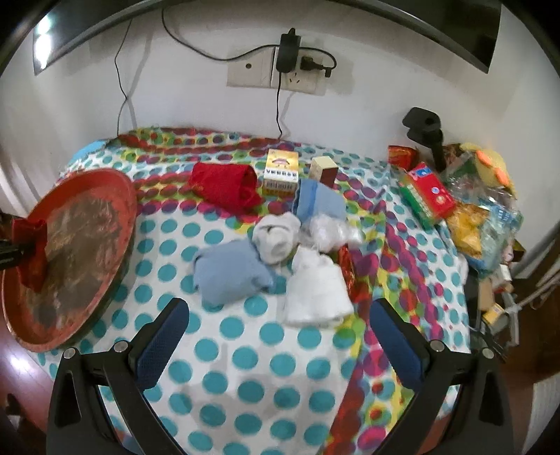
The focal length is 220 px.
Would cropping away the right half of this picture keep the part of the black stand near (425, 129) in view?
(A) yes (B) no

(B)

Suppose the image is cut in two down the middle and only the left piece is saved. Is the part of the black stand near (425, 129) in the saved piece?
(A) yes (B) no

(B)

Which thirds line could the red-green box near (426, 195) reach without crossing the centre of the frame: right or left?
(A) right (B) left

(A)

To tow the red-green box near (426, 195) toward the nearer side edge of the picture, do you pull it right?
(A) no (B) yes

(B)

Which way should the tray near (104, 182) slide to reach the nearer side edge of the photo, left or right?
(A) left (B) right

(A)

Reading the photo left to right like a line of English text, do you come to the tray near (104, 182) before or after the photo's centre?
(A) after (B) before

(B)

